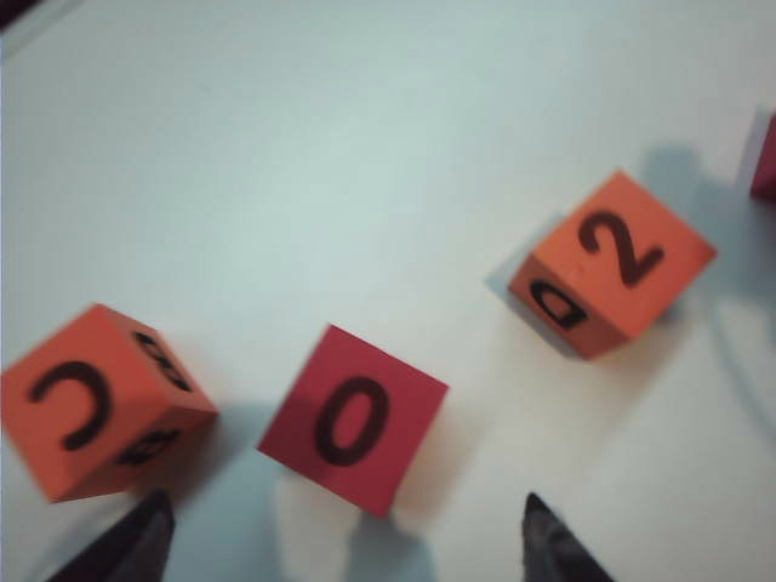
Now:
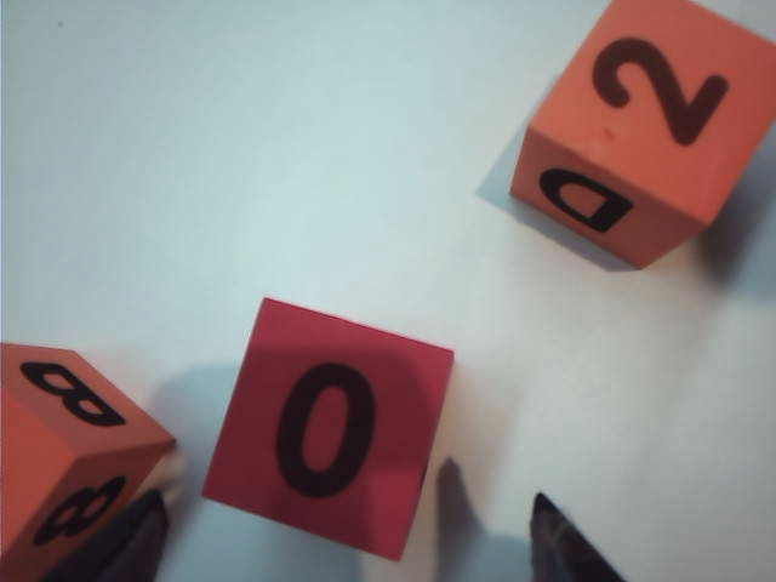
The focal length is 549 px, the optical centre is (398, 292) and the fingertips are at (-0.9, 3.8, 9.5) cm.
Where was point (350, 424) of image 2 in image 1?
[369, 420]
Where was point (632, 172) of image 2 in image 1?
[591, 297]
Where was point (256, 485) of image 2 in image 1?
[295, 448]
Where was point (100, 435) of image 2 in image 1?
[179, 395]
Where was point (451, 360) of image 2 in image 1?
[447, 393]
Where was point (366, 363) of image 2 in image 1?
[389, 382]
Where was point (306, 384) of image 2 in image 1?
[344, 388]
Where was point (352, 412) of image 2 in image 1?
[372, 413]
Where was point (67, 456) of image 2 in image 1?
[164, 402]
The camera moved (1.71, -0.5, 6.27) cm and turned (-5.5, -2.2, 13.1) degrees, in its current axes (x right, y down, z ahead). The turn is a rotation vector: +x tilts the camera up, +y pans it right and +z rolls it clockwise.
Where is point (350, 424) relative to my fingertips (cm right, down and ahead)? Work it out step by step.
Match in image 1: (369, 420)
Lens distortion: small
With the camera's turn undone = (369, 420) rotated by (5.5, 2.2, -13.1) degrees = (414, 367)
Parallax in x = 414 - 350 = 64 px
Pixels from centre = 414 - 398 = 16 px
Depth = (focal length * move right - pixels from centre * move ahead) / parallax = (549 * 1.71 - 16 * 6.27) / 64 = (938.79 - 100.32) / 64 = 838.47 / 64 = 13.1 cm
Right of the camera = (x - centre x) * depth / focal length = (350 - 398) * 13.1 / 549 = -1.1 cm
Down from the camera = (y - centre y) * depth / focal length = (424 - 292) * 13.1 / 549 = 3.1 cm
From the fingertips = (right, down, depth) - fingertips = (-1.1, 3.1, 13.1) - (-0.9, 3.8, 9.5) = (-0.2, -0.7, 3.6) cm
Is that point where the fingertips would close? no
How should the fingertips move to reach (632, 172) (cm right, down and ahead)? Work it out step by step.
Match in image 1: (591, 297)
Lens distortion: small
With the camera's turn undone = (591, 297) rotated by (5.5, 2.2, -13.1) degrees = (606, 197)
Parallax in x = 606 - 632 = -26 px
Pixels from centre = 606 - 398 = 208 px
Depth = (focal length * move right - pixels from centre * move ahead) / parallax = (549 * 1.71 - 208 * 6.27) / (-26) = (938.79 - 1304.16) / (-26) = -365.37 / (-26) = 14.1 cm
Right of the camera = (x - centre x) * depth / focal length = (632 - 398) * 14.1 / 549 = 6.0 cm
Down from the camera = (y - centre y) * depth / focal length = (172 - 292) * 14.1 / 549 = -3.1 cm
From the fingertips = (right, down, depth) - fingertips = (6.0, -3.1, 14.1) - (-0.9, 3.8, 9.5) = (6.9, -6.9, 4.6) cm
Is that point where the fingertips would close? no
